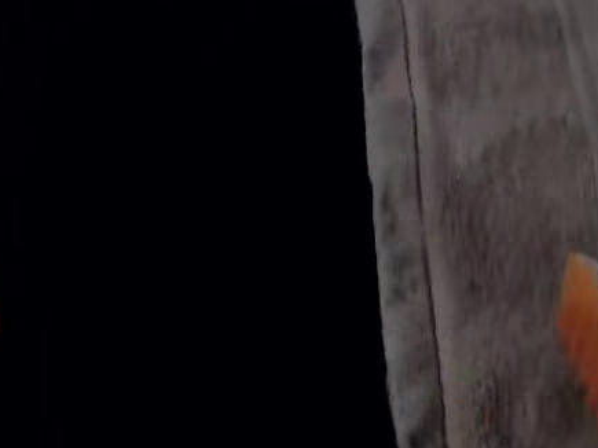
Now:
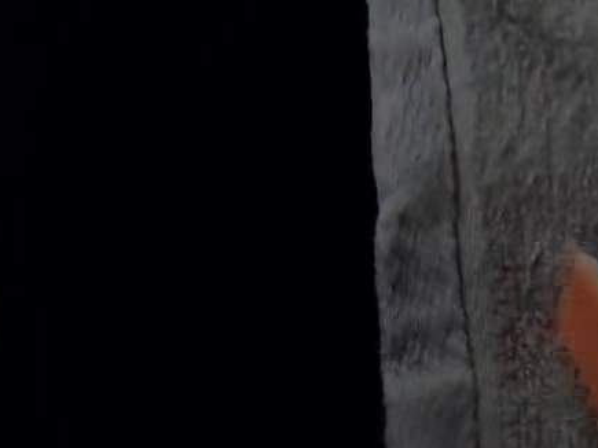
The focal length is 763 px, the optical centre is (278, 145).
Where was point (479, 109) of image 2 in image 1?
out of view
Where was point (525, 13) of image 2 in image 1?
out of view
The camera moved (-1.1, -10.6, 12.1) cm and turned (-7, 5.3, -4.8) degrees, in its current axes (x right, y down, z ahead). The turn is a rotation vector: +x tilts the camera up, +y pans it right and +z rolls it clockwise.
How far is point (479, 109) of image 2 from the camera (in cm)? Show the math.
In image 1: out of view, so can't triangulate
Depth by eye ≈ 12.8 cm
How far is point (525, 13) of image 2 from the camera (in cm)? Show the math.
In image 1: out of view, so can't triangulate
Depth by eye ≈ 13.4 cm
